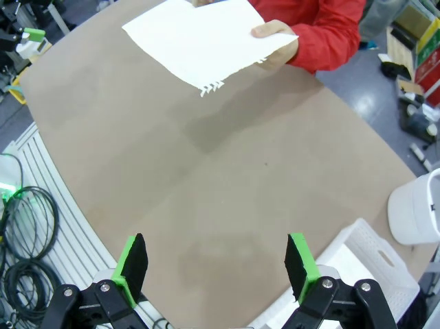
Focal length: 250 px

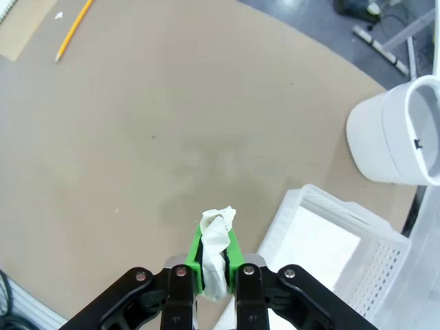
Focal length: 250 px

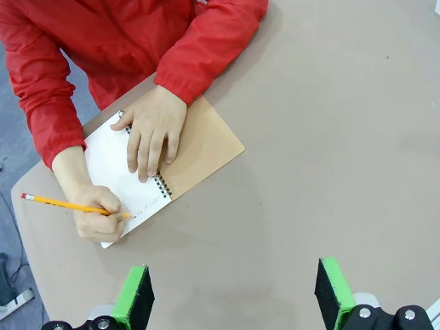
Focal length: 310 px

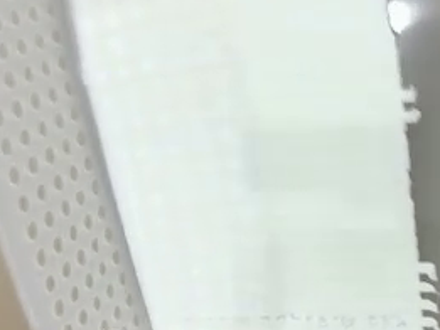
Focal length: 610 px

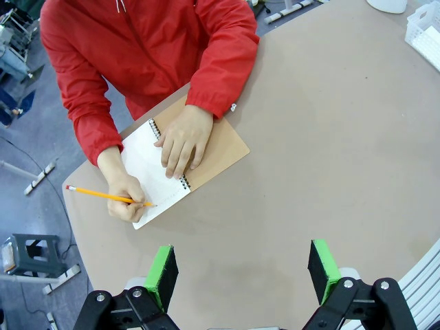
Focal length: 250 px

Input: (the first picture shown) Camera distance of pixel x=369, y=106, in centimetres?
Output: 154.5
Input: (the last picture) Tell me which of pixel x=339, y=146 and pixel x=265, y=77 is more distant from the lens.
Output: pixel x=265, y=77
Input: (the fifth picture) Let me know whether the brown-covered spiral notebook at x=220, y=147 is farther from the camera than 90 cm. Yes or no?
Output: no
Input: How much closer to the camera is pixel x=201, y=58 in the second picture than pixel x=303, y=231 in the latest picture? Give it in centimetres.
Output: 6.4
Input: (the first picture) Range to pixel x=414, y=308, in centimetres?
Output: 105.3
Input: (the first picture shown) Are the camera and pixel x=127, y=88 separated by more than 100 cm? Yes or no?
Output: no
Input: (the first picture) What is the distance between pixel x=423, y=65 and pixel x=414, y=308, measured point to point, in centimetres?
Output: 198.3
